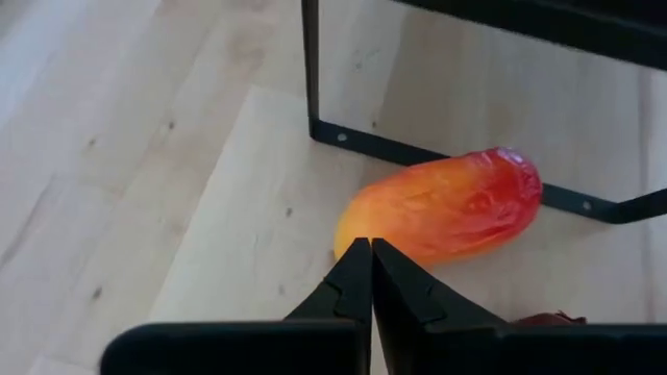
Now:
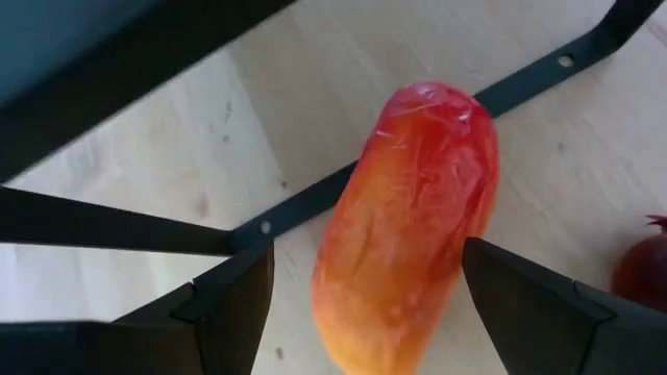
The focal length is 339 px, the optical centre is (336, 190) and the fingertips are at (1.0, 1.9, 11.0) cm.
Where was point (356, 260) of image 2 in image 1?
[412, 196]
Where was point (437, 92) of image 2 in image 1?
[528, 166]
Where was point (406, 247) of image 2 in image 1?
[444, 216]
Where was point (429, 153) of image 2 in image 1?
[500, 187]
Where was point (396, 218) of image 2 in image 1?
[453, 199]
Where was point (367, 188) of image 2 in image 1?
[451, 172]
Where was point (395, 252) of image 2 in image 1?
[436, 212]
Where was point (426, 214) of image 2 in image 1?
[469, 212]
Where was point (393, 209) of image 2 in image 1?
[456, 194]
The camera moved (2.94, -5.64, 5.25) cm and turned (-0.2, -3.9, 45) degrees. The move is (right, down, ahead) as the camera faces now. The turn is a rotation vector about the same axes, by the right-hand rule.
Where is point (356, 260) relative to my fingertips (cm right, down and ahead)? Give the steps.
Match in image 1: (412, 196)
Lens distortion: small
Corrected for the turn = (412, 196) rotated by (0.2, 3.9, -45) degrees = (415, 130)
Shift in y = 130 - 260 = -130 px
Pixels from centre = 130 - 190 = -60 px
Depth = (focal length * move down - pixels from centre * move ahead) / shift = (339 * (-5.64) - (-60) * 5.25) / (-130) = (-1911.96 - (-315)) / (-130) = -1596.96 / (-130) = 12.3 cm
Right of the camera = (x - centre x) * depth / focal length = (356 - 336) * 12.3 / 339 = 0.7 cm
Down from the camera = (y - centre y) * depth / focal length = (260 - 190) * 12.3 / 339 = 2.5 cm
From the fingertips = (right, down, depth) - fingertips = (0.7, 2.5, 12.3) - (1.0, 1.9, 11.0) = (-0.3, 0.6, 1.3) cm
Between the fingers? maybe
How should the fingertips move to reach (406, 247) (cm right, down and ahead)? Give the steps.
Match in image 1: (444, 216)
Lens distortion: small
Corrected for the turn = (444, 216) rotated by (0.2, 3.9, -45) degrees = (454, 121)
Shift in y = 121 - 247 = -126 px
Pixels from centre = 121 - 190 = -69 px
Depth = (focal length * move down - pixels from centre * move ahead) / shift = (339 * (-5.64) - (-69) * 5.25) / (-126) = (-1911.96 - (-362.25)) / (-126) = -1549.71 / (-126) = 12.3 cm
Right of the camera = (x - centre x) * depth / focal length = (406 - 336) * 12.3 / 339 = 2.5 cm
Down from the camera = (y - centre y) * depth / focal length = (247 - 190) * 12.3 / 339 = 2.1 cm
From the fingertips = (right, down, depth) - fingertips = (2.5, 2.1, 12.3) - (1.0, 1.9, 11.0) = (1.5, 0.2, 1.3) cm
Between the fingers? maybe
